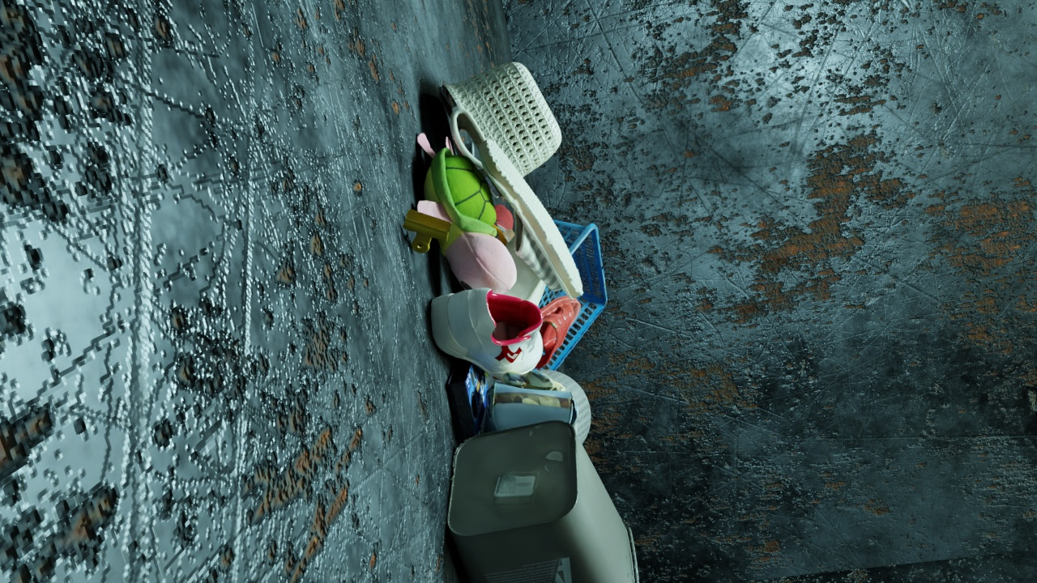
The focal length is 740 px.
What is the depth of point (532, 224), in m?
1.005
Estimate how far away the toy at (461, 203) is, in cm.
97.0
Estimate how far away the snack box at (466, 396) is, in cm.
99.3
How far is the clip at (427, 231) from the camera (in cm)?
84.3
